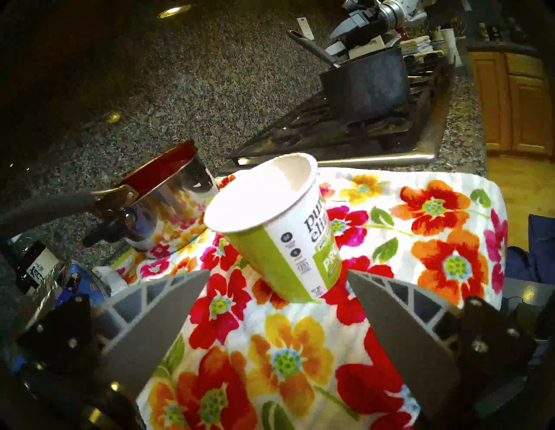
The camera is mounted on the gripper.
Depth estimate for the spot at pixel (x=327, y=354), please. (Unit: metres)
0.127 m
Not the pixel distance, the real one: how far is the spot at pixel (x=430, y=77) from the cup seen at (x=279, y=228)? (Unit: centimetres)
56.5 cm
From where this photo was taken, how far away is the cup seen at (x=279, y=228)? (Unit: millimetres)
115 mm
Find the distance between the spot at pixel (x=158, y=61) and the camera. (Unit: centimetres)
48.0 cm
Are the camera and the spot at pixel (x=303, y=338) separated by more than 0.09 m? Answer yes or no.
yes
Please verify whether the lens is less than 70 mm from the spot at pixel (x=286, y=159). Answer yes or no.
no
